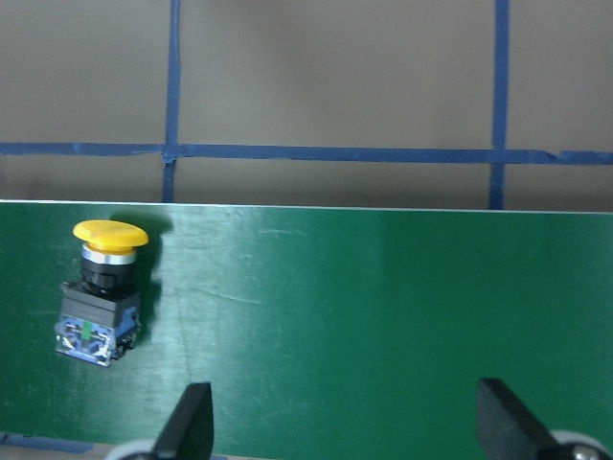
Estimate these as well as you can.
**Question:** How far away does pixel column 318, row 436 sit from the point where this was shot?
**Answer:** 259 millimetres, roughly.

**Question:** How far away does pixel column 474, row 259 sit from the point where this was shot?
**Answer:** 251 millimetres, roughly.

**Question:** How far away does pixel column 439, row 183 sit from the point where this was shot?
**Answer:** 321 millimetres, roughly.

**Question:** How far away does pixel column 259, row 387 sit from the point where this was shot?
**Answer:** 264 millimetres, roughly.

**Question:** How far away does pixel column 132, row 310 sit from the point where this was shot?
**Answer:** 267 millimetres, roughly.

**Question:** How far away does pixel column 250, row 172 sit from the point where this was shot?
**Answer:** 338 millimetres, roughly.

